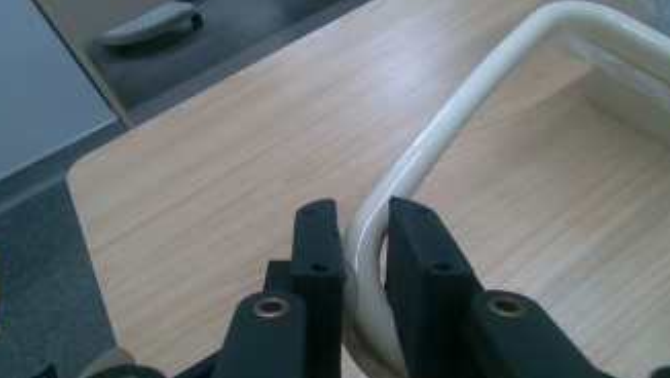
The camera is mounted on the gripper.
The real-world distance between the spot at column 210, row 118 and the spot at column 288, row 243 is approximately 0.19 m.
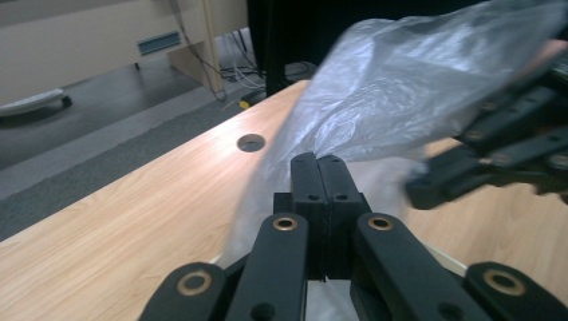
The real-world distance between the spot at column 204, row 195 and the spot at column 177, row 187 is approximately 0.05 m.
